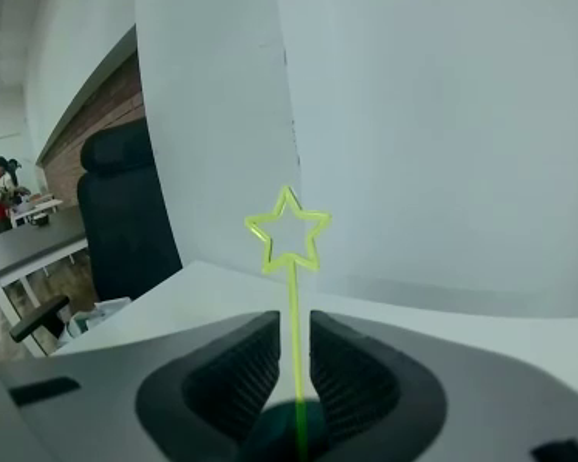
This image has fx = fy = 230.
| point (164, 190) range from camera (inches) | 21 |
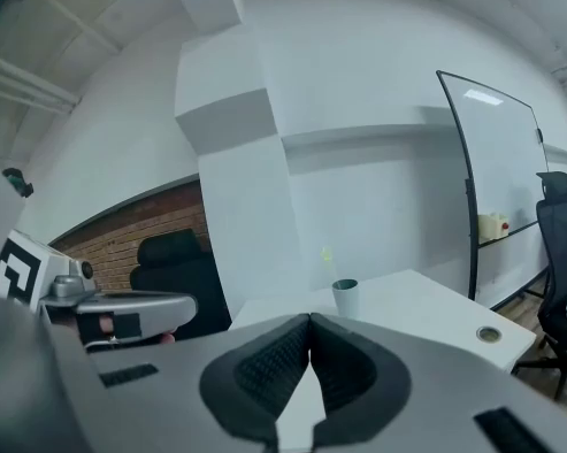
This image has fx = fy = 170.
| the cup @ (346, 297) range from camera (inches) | 17 |
